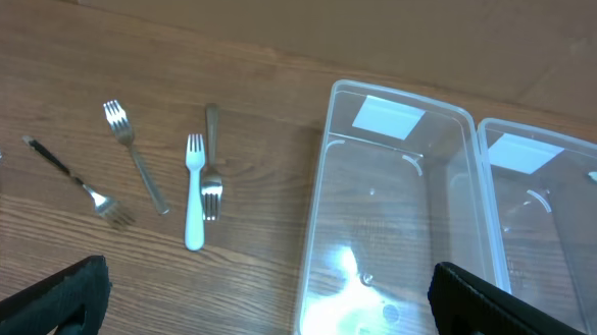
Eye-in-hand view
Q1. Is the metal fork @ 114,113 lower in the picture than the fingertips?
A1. No.

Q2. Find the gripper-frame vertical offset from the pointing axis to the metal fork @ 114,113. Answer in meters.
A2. It's 0.076 m down.

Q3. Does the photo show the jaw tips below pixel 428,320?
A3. No.

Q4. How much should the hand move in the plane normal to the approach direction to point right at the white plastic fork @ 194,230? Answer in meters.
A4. It's 0.091 m left and 0.178 m down.

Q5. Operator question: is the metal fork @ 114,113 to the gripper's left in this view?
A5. Yes.

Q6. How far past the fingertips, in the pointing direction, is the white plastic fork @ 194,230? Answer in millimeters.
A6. 242 mm.

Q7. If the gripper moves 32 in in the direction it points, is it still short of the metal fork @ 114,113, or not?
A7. No.

